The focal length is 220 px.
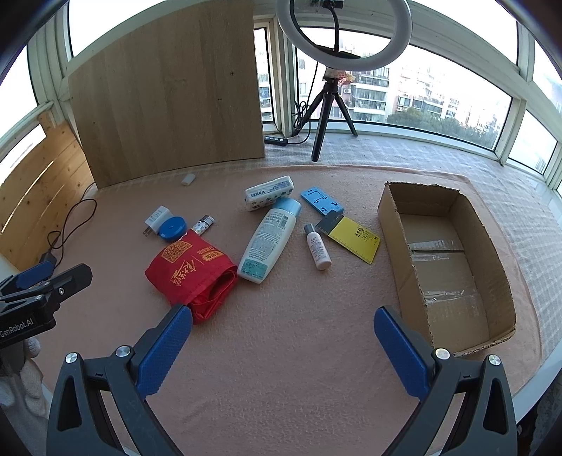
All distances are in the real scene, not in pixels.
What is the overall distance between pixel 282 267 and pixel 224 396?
7.19 inches

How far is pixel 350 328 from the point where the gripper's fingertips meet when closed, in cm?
14.6

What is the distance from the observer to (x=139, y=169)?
1.524ft

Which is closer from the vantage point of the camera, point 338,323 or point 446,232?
point 338,323

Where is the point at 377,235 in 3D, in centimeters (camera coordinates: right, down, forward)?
(14.5, -1.2, 30.7)

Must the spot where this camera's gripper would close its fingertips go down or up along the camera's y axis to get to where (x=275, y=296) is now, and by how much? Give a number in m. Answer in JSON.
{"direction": "down", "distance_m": 0.030}

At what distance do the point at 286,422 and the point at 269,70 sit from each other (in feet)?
2.200

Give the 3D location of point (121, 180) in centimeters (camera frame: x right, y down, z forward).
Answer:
(-46.3, -18.3, 47.9)

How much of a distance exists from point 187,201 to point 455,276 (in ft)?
1.607

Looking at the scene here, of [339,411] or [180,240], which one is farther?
[180,240]

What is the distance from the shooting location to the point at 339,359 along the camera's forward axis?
0.213m

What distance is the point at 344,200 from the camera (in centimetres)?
36.4

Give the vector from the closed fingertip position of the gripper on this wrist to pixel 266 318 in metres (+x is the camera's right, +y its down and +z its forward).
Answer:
(-0.020, 0.054, 0.120)

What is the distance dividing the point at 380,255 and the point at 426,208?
0.138 metres

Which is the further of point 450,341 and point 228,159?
point 228,159

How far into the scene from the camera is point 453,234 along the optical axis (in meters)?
0.295

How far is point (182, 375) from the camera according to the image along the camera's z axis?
8.09 inches

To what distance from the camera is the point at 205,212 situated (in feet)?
1.207

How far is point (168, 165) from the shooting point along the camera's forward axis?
467 mm

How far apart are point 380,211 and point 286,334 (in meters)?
0.233

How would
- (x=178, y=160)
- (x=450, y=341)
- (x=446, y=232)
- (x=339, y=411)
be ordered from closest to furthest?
1. (x=339, y=411)
2. (x=450, y=341)
3. (x=446, y=232)
4. (x=178, y=160)

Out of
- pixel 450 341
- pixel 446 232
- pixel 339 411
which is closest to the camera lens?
pixel 339 411

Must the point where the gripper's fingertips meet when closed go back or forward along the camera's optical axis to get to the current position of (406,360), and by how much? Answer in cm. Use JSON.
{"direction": "back", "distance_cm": 6.2}

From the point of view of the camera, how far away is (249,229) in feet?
1.105

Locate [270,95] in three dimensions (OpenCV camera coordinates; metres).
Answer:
(-0.030, -0.390, 0.474)

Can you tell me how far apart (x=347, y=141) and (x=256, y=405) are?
0.583 metres

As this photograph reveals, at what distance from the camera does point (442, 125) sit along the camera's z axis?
49.6 centimetres
